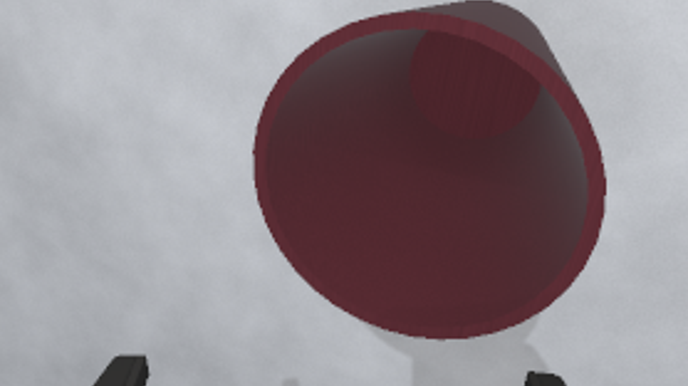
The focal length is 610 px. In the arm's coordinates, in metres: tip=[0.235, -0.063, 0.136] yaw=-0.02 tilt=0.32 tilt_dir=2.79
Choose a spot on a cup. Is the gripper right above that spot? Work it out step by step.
Cup: pixel (431, 171)
Going straight down, the gripper lands at: (431, 175)
Offset right in the image: about 0.005 m
Offset up in the image: about 0.015 m
Image right, in the arm's axes = (cos(yaw), sin(yaw)) = (cos(-0.02), sin(-0.02)) = (1.000, -0.020)
Image up, in the arm's axes = (-sin(yaw), cos(yaw)) = (0.020, 1.000)
Move = offset right * image right + offset up * image up = 0.005 * (1.000, -0.020) + 0.015 * (0.020, 1.000) = (0.005, 0.015) m
New position = tip + move = (0.235, -0.063) + (0.005, 0.015) = (0.240, -0.048) m
Length of the move = sqrt(0.005^2 + 0.015^2) = 0.016 m
Lined up (within 0.02 m)? 0.016 < 0.02, so yes
